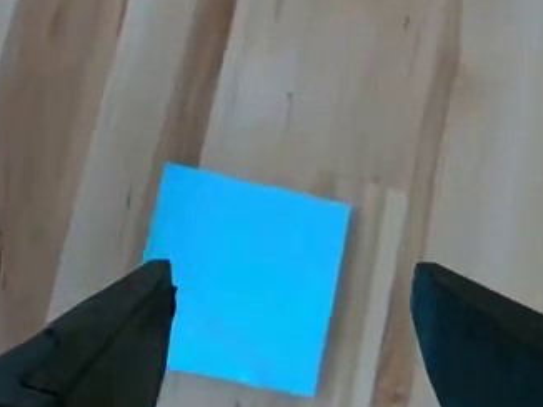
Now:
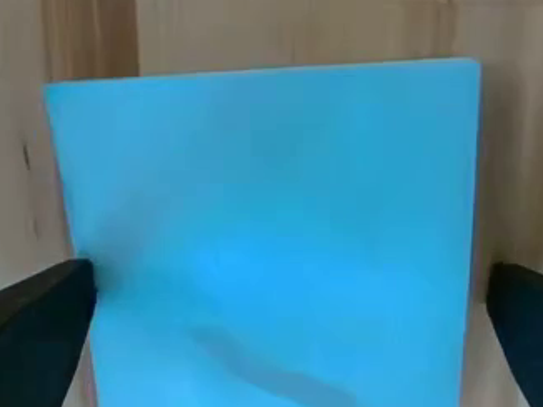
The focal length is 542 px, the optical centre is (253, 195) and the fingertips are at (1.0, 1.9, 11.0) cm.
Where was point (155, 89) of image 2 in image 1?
[213, 183]
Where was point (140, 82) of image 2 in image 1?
[202, 175]
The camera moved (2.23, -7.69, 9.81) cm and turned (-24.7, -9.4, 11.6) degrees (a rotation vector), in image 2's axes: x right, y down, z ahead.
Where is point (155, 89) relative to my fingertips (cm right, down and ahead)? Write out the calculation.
Match in image 1: (213, 183)
Lens distortion: small
Corrected for the turn = (213, 183) rotated by (24.7, 9.4, -11.6) degrees = (276, -68)
Shift in y = -68 − 89 = -157 px
Pixels from centre = -68 − 195 = -263 px
Depth = (focal length × move down − pixels from centre × move ahead) ÷ shift = (542 × (-7.69) − (-263) × 9.81) ÷ (-157) = (-4167.98 − (-2580.03)) ÷ (-157) = -1587.95 ÷ (-157) = 10.1 cm
Right of the camera = (x − centre x) × depth ÷ focal length = (155 − 253) × 10.1 ÷ 542 = -1.8 cm
Down from the camera = (y − centre y) × depth ÷ focal length = (89 − 195) × 10.1 ÷ 542 = -2.0 cm
From the fingertips = (right, down, depth) − fingertips = (-1.8, -2.0, 10.1) − (1.0, 1.9, 11.0) = (-2.8, -3.9, -0.9) cm
Would closing now pinch that exact spot? no
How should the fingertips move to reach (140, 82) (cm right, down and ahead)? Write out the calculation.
Match in image 1: (202, 175)
Lens distortion: small
Corrected for the turn = (202, 175) rotated by (24.7, 9.4, -11.6) degrees = (262, -74)
Shift in y = -74 − 82 = -156 px
Pixels from centre = -74 − 195 = -269 px
Depth = (focal length × move down − pixels from centre × move ahead) ÷ shift = (542 × (-7.69) − (-269) × 9.81) ÷ (-156) = (-4167.98 − (-2638.89)) ÷ (-156) = -1529.09 ÷ (-156) = 9.8 cm
Right of the camera = (x − centre x) × depth ÷ focal length = (140 − 253) × 9.8 ÷ 542 = -2.0 cm
Down from the camera = (y − centre y) × depth ÷ focal length = (82 − 195) × 9.8 ÷ 542 = -2.0 cm
From the fingertips = (right, down, depth) − fingertips = (-2.0, -2.0, 9.8) − (1.0, 1.9, 11.0) = (-3.0, -3.9, -1.2) cm
Would closing now pinch that exact spot? no
